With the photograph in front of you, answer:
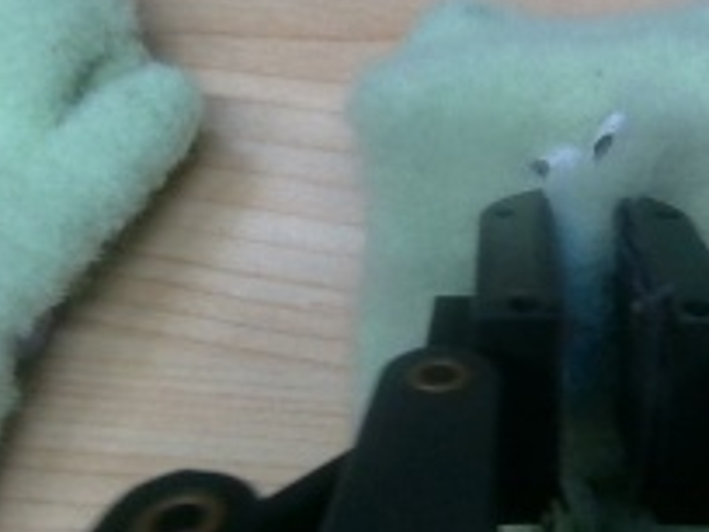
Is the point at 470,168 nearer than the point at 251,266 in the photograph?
Yes

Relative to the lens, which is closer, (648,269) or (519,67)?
(648,269)

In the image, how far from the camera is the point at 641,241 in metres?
0.08

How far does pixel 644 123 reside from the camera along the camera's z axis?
0.09 meters

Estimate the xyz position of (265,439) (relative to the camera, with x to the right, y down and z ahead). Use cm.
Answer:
(-1.3, 2.7, 12.5)

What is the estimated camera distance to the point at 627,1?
140mm

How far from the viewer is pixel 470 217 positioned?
9.8 cm

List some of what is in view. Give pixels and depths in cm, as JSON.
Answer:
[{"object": "green mitten", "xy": [568, 123], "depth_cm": 9.2}]

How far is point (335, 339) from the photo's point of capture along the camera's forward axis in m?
0.13

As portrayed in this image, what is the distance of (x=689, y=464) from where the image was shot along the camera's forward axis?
0.07m

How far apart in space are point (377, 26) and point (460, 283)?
75mm

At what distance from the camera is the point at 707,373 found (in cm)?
6.6

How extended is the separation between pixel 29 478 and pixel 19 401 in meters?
0.01

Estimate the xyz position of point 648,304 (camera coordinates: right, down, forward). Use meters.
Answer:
(0.029, 0.004, 0.071)

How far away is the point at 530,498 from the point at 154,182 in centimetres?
9.0

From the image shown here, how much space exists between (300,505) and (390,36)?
0.363ft

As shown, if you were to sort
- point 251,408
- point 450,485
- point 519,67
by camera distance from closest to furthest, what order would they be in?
point 450,485 < point 519,67 < point 251,408

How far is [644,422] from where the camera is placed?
0.229 ft
